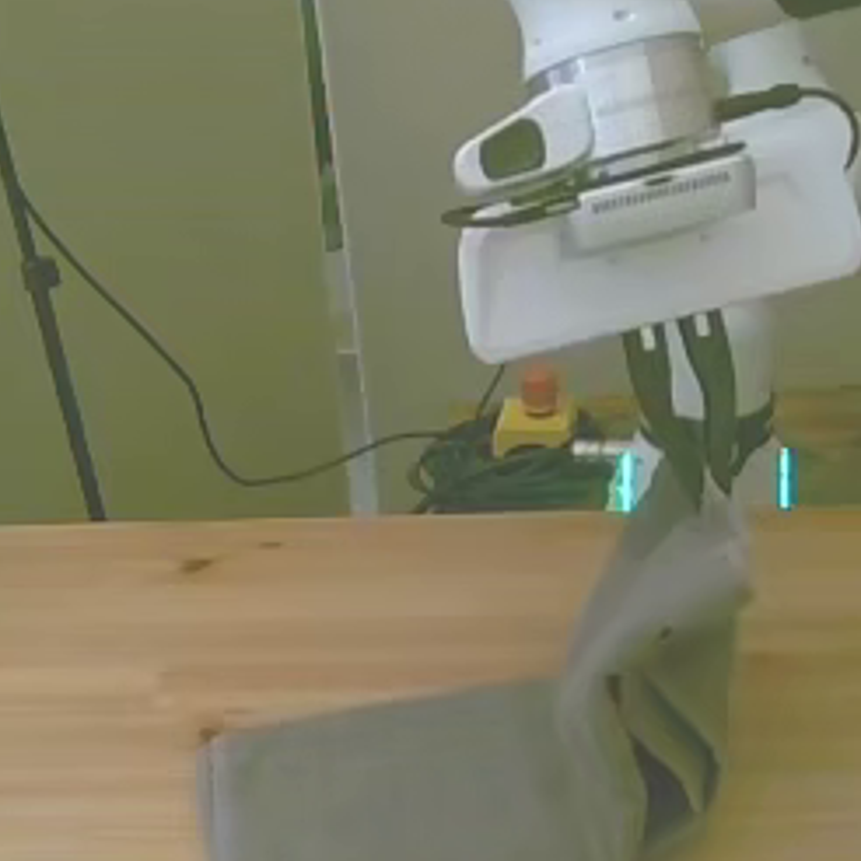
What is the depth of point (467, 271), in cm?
66.3
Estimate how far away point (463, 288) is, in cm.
66.6
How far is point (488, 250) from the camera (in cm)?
66.2
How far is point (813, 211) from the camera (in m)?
0.665
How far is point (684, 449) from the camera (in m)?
0.698
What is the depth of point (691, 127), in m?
0.637
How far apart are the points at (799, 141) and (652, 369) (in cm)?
12.6
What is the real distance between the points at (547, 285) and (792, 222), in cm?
12.1
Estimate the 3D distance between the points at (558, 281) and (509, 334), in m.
0.034
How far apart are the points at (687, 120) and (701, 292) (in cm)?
8.0
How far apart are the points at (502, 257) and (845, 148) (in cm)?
17.6
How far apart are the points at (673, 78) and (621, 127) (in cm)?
3.2
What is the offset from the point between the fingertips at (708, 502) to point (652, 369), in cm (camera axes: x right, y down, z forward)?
-3.2, -6.4, -2.8
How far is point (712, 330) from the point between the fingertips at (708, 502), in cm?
8.8
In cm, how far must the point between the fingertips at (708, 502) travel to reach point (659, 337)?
9.0
